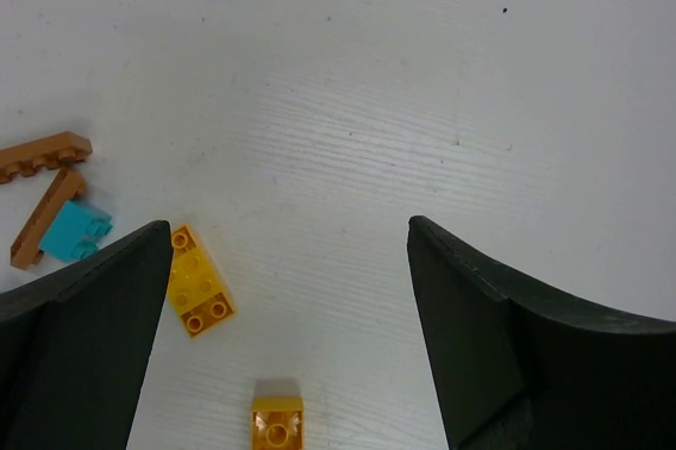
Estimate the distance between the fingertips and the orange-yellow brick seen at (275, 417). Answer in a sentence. That's about 7.2 in.
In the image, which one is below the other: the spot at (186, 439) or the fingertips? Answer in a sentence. The spot at (186, 439) appears below the fingertips in the image.
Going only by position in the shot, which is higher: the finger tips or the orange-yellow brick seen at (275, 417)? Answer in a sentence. In the shot, the finger tips appear higher than the orange-yellow brick seen at (275, 417).
